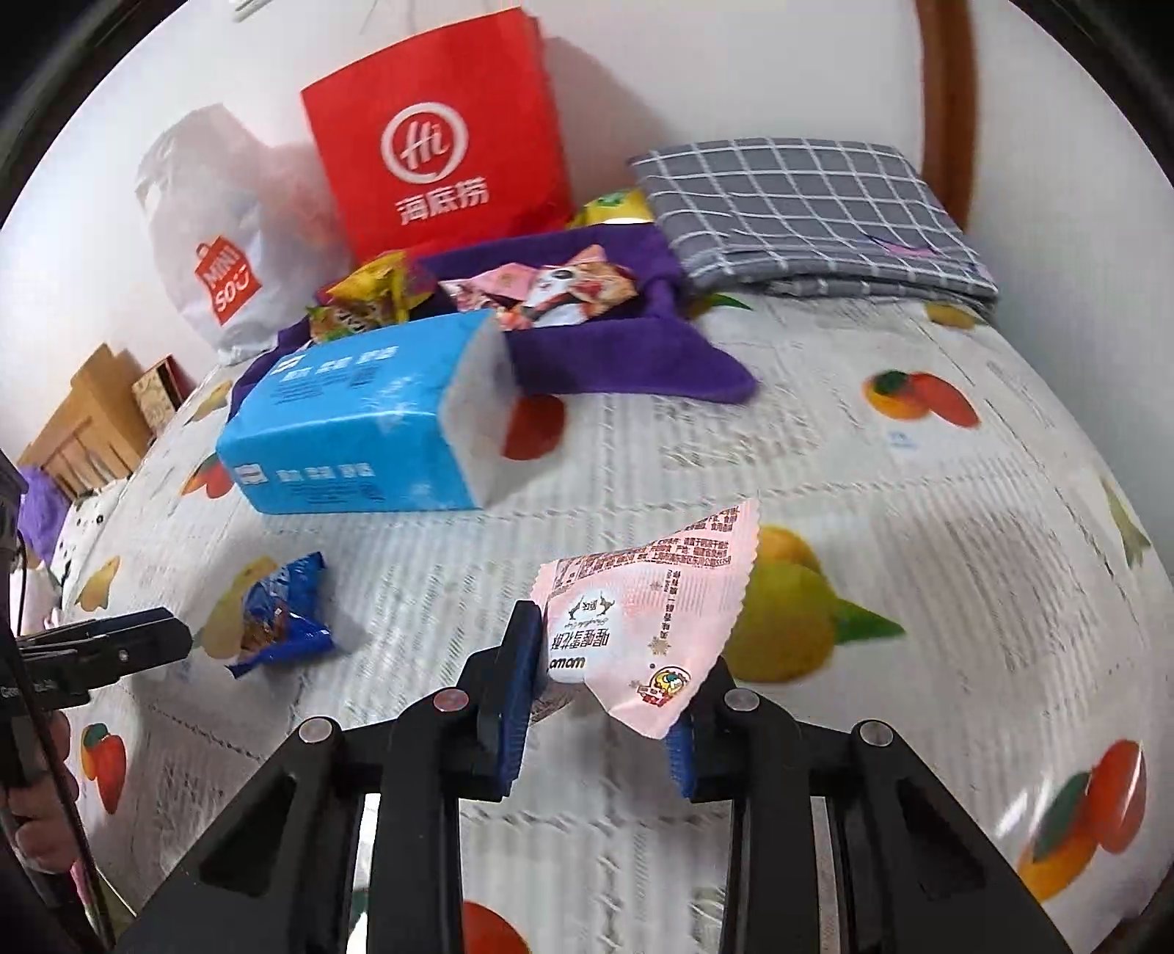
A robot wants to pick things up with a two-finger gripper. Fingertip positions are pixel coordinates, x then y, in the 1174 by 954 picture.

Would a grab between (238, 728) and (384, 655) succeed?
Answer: No

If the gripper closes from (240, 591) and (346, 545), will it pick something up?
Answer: No

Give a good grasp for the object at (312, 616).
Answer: [[226, 656], [365, 589]]

